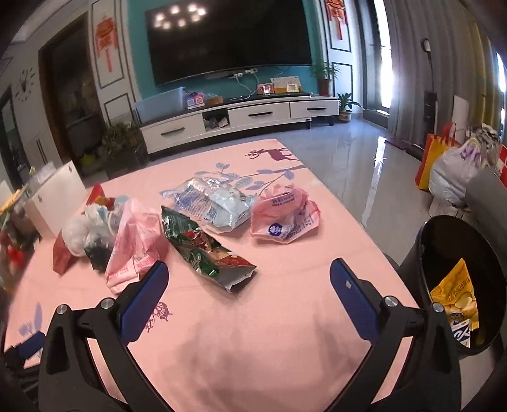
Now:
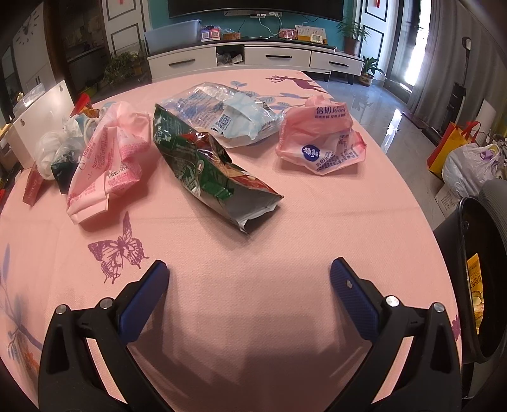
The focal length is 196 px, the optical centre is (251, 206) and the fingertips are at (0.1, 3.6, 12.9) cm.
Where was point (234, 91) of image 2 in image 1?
[218, 183]
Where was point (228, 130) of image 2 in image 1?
[216, 219]
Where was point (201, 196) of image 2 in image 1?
[202, 273]
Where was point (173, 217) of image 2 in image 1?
[185, 286]
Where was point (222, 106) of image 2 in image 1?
[209, 200]
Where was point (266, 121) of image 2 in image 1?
[242, 211]
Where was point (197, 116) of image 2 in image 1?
[193, 208]
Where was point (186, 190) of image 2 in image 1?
[192, 268]
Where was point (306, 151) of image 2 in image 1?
[271, 230]
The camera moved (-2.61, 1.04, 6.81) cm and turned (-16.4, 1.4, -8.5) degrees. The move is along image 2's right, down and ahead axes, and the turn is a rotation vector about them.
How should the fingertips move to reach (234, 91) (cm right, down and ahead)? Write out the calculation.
In image 1: (218, 183)
Lens distortion: too large to triangulate
Estimated depth: about 17.9 cm
Right of the camera: about -1.8 cm
Down from the camera: about -12.0 cm
From the fingertips = (right, down, depth) - fingertips = (-1.8, -12.0, 17.9) - (0.1, 3.6, 12.9) = (-1.9, -15.6, 5.0) cm
Would closing now pinch that exact spot? no
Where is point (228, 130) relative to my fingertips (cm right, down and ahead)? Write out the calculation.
In image 1: (216, 219)
Lens distortion: too large to triangulate
Estimated depth: about 16.9 cm
Right of the camera: about -2.1 cm
Down from the camera: about -7.0 cm
From the fingertips = (right, down, depth) - fingertips = (-2.1, -7.0, 16.9) - (0.1, 3.6, 12.9) = (-2.2, -10.6, 4.0) cm
Would closing now pinch that exact spot? no
